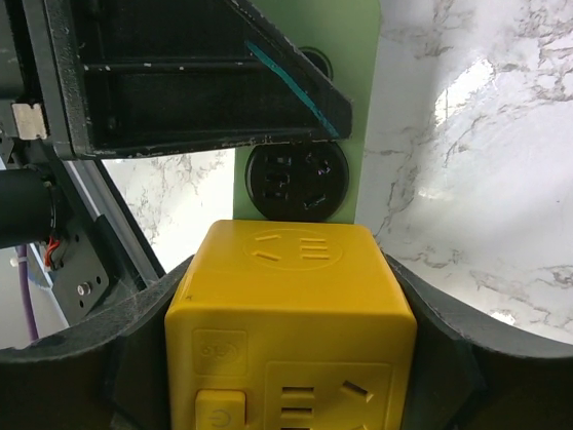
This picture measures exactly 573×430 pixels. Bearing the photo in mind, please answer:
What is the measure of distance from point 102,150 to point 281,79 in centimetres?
5.4

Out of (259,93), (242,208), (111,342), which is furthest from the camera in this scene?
(242,208)

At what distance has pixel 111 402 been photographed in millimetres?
69

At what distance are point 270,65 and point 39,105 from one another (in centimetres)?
6.3

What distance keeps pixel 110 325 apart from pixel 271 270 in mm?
40

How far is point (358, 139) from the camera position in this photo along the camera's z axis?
0.456ft

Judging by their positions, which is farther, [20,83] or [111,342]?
[20,83]

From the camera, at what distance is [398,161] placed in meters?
0.173

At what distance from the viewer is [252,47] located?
4.48 inches

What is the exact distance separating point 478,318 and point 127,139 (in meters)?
0.100

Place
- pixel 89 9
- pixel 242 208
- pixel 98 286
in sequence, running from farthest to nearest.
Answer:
pixel 98 286 > pixel 242 208 > pixel 89 9

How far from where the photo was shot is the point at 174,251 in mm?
274

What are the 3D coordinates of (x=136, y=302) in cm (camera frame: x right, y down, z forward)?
(-3.7, 2.2, 10.0)

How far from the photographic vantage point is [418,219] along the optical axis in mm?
173

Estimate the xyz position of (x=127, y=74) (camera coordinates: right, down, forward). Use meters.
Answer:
(-0.043, -0.038, 0.108)

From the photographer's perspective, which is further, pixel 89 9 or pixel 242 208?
pixel 242 208

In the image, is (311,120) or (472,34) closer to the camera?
(311,120)

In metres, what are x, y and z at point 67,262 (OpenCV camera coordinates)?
(-0.183, 0.039, 0.338)

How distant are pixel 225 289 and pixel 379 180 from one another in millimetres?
107

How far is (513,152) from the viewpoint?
14.7 centimetres

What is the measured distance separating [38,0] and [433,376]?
12.0 cm

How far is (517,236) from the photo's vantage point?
0.151 metres

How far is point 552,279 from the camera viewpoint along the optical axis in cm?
14.6
